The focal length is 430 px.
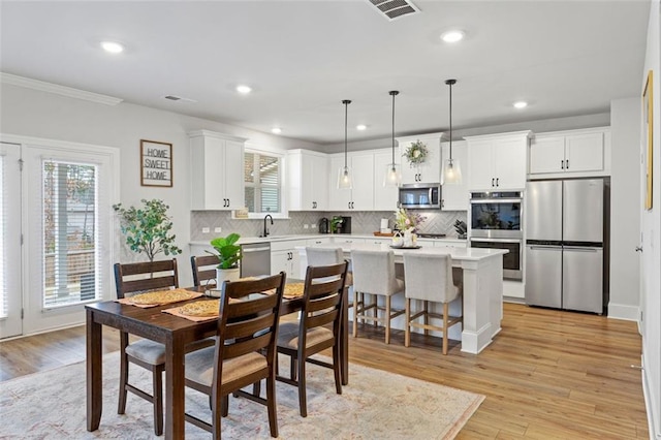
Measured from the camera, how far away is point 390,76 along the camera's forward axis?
4.24 meters

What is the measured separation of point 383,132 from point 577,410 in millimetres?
5195

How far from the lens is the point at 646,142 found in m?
3.50

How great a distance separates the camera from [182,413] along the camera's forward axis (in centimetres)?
205

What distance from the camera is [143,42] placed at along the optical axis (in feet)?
11.1

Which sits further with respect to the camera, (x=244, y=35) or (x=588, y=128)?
(x=588, y=128)

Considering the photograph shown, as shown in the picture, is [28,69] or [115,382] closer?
[115,382]

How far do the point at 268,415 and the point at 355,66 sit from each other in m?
2.98

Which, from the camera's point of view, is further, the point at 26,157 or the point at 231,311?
the point at 26,157

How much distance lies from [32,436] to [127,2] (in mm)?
2681

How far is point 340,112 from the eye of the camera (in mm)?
5688

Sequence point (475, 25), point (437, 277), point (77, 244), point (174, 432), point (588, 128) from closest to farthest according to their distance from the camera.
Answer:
point (174, 432), point (475, 25), point (437, 277), point (77, 244), point (588, 128)

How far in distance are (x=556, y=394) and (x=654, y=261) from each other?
4.00ft

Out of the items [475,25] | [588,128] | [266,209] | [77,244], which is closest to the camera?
[475,25]

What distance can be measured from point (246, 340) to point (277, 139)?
5367 millimetres

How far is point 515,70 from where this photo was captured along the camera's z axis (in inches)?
159

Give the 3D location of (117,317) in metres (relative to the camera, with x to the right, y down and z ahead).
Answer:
(-1.14, 0.52, 2.30)

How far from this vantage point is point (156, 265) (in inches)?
120

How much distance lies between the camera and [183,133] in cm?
584

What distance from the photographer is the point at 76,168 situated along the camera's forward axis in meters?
4.75

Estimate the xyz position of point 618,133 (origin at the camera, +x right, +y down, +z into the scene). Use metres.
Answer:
(3.41, -1.02, 5.11)

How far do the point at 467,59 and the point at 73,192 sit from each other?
14.0 feet

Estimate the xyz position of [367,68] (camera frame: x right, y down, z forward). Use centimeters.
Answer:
(34, -141, 400)
